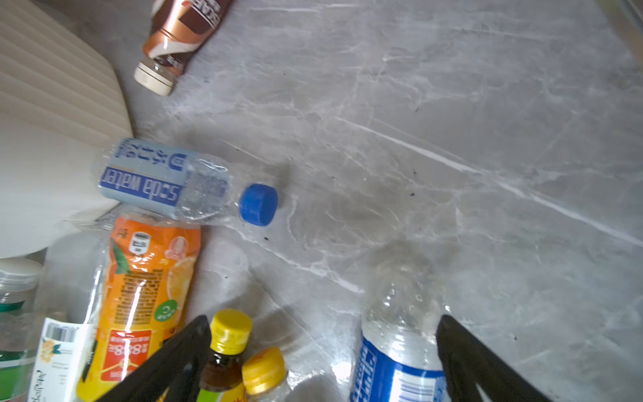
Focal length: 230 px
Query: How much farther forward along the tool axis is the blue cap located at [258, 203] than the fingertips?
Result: 0.095 m
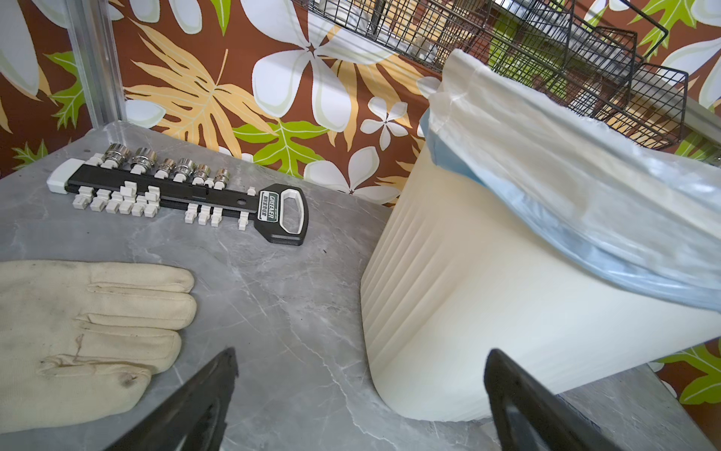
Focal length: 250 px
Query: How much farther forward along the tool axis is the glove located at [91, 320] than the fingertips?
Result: 0.108 m
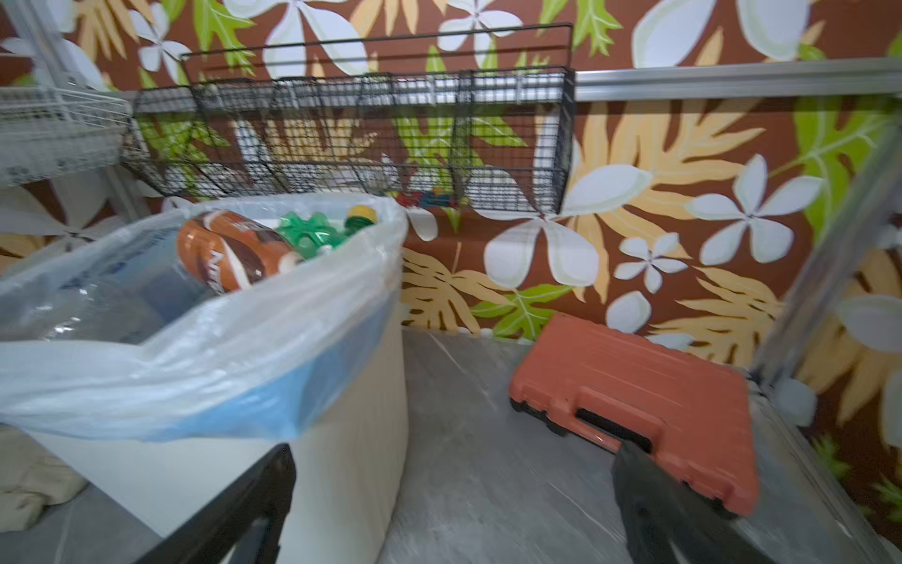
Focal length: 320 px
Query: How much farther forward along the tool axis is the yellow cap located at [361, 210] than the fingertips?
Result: 0.254 m
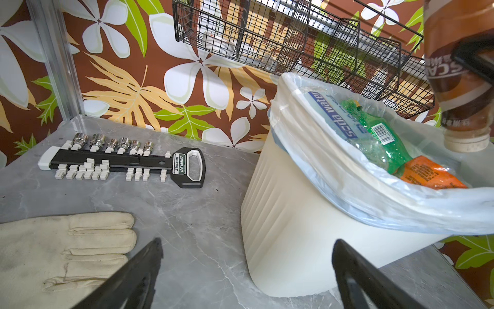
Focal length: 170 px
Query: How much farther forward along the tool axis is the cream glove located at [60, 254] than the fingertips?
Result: 0.101 m
